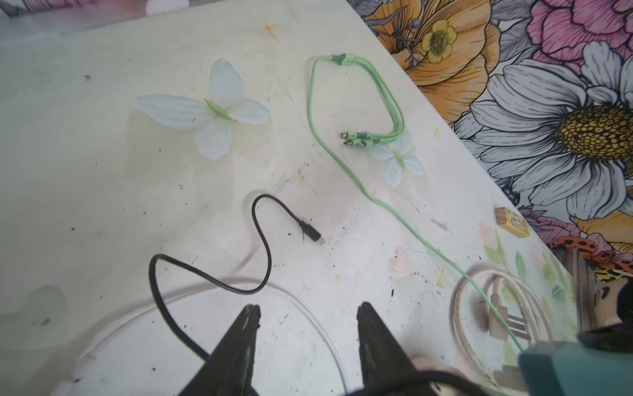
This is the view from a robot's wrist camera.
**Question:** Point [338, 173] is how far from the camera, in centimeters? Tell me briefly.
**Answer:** Relative to the camera, point [338, 173] sits at a depth of 26.3cm.

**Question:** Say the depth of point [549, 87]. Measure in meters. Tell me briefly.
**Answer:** The depth of point [549, 87] is 0.360m.

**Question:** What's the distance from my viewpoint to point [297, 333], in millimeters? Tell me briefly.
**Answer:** Relative to the camera, point [297, 333] sits at a depth of 188mm.

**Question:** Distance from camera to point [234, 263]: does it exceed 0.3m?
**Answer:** no

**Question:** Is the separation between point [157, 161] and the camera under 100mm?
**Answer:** no

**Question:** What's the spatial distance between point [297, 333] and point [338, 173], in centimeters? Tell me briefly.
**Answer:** A straight line from point [297, 333] to point [338, 173] would be 15.8cm long.

